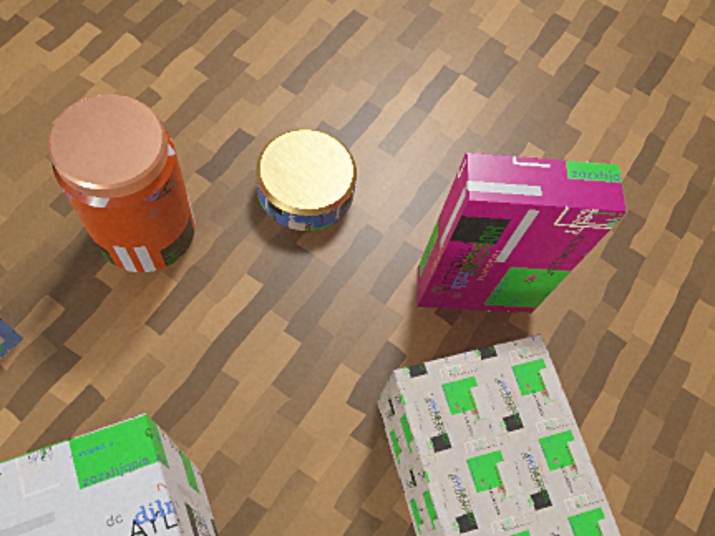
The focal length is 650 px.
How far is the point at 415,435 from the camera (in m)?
0.411

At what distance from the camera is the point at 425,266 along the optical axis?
0.521 m

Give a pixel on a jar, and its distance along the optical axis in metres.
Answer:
[123, 181], 0.426 metres

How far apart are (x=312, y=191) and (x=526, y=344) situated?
216 millimetres

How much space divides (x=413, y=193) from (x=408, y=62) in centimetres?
15.0

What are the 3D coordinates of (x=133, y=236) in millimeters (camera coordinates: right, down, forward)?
(-162, -22, 477)

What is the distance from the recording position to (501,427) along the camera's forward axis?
419 mm

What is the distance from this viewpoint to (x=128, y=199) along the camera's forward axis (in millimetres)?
440

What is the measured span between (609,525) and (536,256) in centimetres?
18.2

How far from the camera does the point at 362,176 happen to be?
0.597 metres

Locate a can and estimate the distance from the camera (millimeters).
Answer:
(306, 180), 548 millimeters

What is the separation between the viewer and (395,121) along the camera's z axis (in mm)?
626

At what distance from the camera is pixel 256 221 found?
0.567 metres

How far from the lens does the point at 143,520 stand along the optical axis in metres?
0.283

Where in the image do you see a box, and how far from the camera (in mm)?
(515,231), 425 mm

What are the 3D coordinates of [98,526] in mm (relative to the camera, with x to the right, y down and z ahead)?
(-113, 113, 280)
